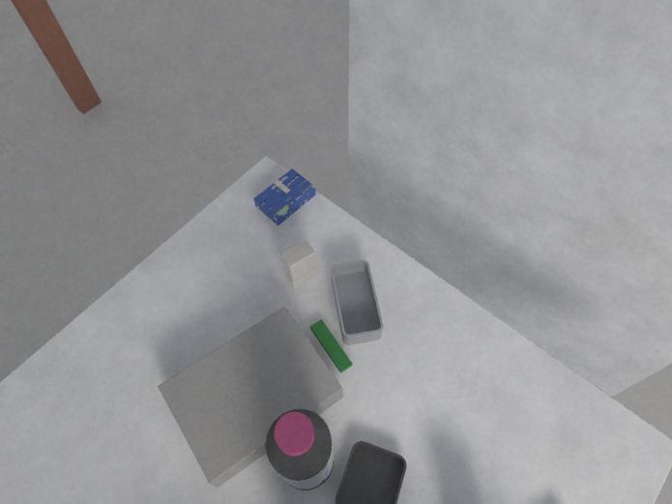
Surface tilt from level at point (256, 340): 0 deg
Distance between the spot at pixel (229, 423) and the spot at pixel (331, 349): 13 centimetres
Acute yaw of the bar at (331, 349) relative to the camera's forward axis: 32 deg
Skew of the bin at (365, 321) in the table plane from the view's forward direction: 8 deg
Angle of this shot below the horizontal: 61 deg
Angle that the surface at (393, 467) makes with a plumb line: 90 deg
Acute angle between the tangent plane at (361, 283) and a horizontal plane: 0 deg
